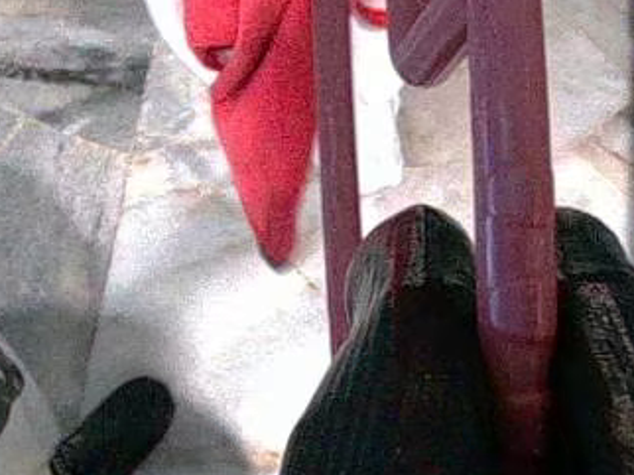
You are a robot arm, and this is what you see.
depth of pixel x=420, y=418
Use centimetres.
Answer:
It's 6.0 cm away.
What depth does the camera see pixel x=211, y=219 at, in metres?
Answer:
Roughly 0.802 m from the viewpoint.
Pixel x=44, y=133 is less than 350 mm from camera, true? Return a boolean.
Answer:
False
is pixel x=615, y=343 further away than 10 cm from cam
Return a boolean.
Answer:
False
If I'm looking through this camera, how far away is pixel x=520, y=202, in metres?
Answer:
0.065 m.
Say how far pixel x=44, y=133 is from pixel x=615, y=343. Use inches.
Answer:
It comes to 34.0 in.
